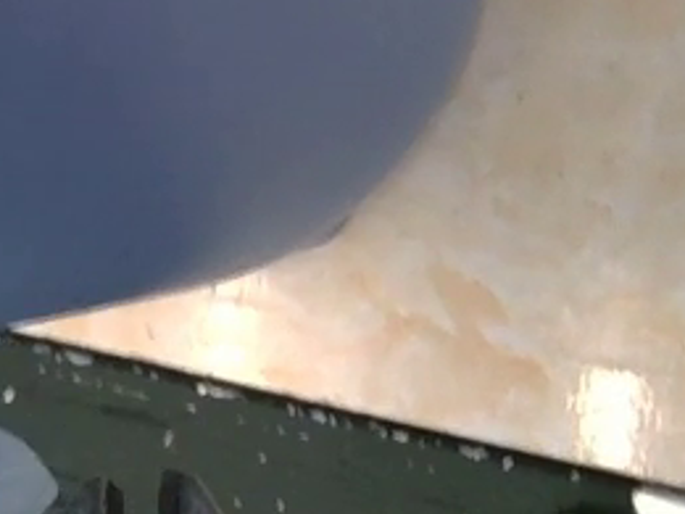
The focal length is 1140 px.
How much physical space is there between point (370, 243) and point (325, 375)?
0.156ft

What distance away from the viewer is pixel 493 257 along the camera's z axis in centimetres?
36.5

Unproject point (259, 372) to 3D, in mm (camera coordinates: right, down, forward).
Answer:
(-30, 41, 401)

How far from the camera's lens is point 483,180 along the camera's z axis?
0.365 meters

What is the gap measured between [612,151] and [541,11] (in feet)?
0.155

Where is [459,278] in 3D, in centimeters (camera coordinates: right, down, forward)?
(3.5, 0.7, 37.0)

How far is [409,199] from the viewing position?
37.6 centimetres

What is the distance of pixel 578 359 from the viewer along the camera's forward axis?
0.355 metres

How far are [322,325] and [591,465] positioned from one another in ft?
0.319

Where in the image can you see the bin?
(109, 3)

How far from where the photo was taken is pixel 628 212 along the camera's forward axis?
0.348m

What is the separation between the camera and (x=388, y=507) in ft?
1.244

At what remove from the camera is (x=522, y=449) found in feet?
1.194

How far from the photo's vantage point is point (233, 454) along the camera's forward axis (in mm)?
404
